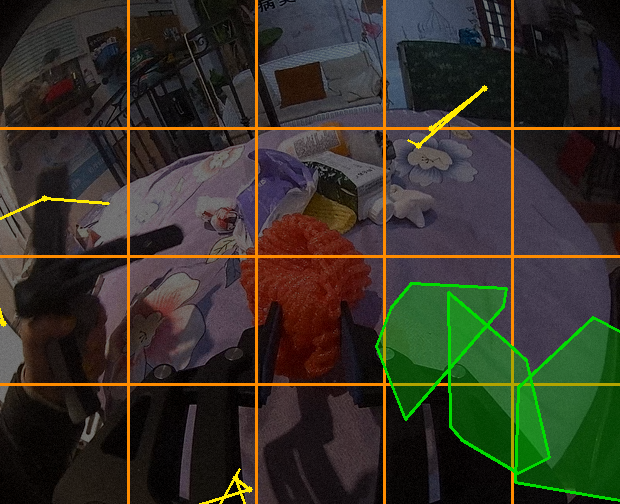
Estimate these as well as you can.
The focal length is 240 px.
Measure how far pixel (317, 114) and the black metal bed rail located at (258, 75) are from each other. They're about 58.9 cm apart.
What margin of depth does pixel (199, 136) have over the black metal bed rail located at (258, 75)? It's 83.7 cm deeper.
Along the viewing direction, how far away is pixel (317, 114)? Maybe 126.1 cm.
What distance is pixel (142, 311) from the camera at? Around 22.8 cm.
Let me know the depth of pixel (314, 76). 148.8 cm, roughly.
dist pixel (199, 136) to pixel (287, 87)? Close to 79.4 cm.
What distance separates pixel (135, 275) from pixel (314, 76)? My estimate is 184.9 cm.
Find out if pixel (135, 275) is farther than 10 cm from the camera yes
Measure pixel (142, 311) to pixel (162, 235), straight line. Straight line: 12.7 cm.
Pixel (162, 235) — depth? Looks like 17.1 cm.
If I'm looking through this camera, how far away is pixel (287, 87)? Around 157.7 cm.
